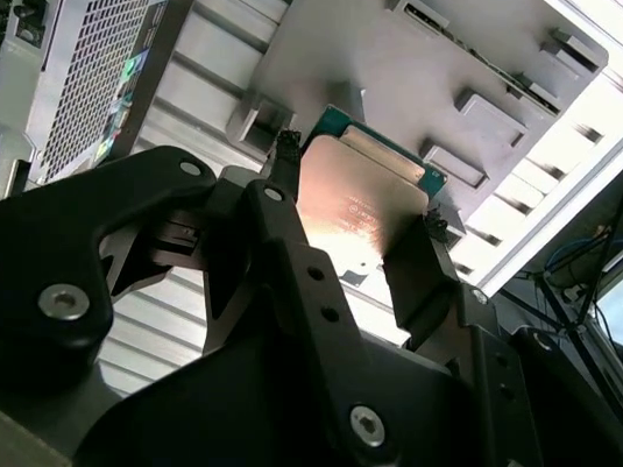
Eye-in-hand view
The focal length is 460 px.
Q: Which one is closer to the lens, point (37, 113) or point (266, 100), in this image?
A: Point (37, 113)
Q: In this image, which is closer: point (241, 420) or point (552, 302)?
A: Point (241, 420)
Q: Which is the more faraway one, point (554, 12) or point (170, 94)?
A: Point (170, 94)
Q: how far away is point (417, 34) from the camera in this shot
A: 32.8cm
